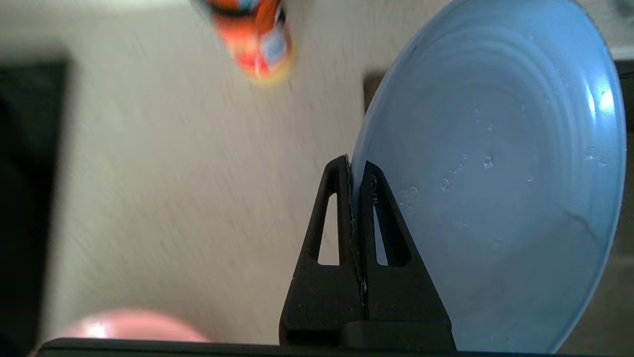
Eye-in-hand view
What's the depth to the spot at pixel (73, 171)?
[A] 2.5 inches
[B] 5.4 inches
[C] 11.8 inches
C
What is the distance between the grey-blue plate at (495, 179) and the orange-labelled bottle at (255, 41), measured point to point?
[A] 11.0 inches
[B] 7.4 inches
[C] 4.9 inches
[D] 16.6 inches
B
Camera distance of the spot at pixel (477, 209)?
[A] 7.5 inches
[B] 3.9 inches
A
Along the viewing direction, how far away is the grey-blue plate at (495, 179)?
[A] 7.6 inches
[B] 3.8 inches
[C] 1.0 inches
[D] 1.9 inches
A
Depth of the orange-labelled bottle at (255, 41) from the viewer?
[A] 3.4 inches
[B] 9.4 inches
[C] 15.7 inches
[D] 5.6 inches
B
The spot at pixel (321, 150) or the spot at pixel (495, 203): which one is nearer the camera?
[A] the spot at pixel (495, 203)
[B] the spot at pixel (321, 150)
A
